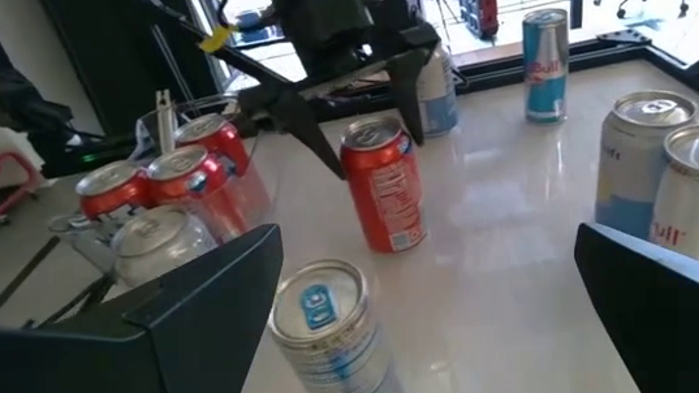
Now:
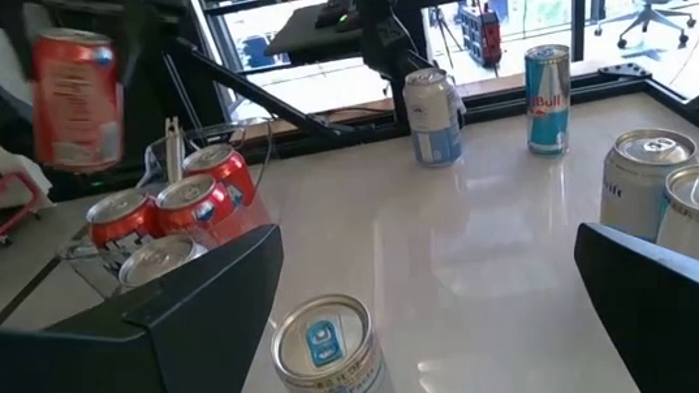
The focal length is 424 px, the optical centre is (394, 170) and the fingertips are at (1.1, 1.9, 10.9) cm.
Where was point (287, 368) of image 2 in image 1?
[282, 332]
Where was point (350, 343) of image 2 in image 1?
[345, 306]
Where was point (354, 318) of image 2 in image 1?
[349, 282]
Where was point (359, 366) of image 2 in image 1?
[354, 328]
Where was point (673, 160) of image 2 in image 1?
[673, 122]
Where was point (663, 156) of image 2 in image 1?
[662, 118]
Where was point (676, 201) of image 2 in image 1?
[675, 161]
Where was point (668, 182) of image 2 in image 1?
[667, 143]
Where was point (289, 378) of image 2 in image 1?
[285, 341]
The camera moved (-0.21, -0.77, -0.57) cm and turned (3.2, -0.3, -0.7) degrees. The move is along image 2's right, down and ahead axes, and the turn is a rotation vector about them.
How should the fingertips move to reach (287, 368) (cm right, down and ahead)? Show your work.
In image 1: (282, 332)
Lens distortion: small, but the point shifts too little to triangulate reliably
Estimated depth ≈ 20.2 cm
Right of the camera = (x - centre x) × depth / focal length = (287 - 394) × 20.2 / 424 = -5.1 cm
Down from the camera = (y - centre y) × depth / focal length = (368 - 170) × 20.2 / 424 = 9.4 cm
Offset = (right, down, depth) - fingertips = (-5.1, 9.4, 20.2) - (1.1, 1.9, 10.9) = (-6.2, 7.5, 9.3) cm
Between the fingers? no
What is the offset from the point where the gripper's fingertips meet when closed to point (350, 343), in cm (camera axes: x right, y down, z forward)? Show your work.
In image 1: (345, 306)
Lens distortion: small
Without the rotation = (345, 306) rotated by (-3.2, 0.3, 0.7) degrees = (344, 332)
Parallax in y = 332 - 343 = -11 px
Pixels from centre = 332 - 170 = 162 px
Depth = (focal length × move down - pixels from centre × move ahead) / parallax = (424 × (-0.77) - 162 × (-0.57)) / (-11) = (-326.48 - (-92.34)) / (-11) = -234.14 / (-11) = 21.3 cm
Right of the camera = (x - centre x) × depth / focal length = (350 - 394) × 21.3 / 424 = -2.2 cm
Down from the camera = (y - centre y) × depth / focal length = (343 - 170) × 21.3 / 424 = 8.7 cm
Offset = (right, down, depth) - fingertips = (-2.2, 8.7, 21.3) - (1.1, 1.9, 10.9) = (-3.3, 6.8, 10.4) cm
Between the fingers? no
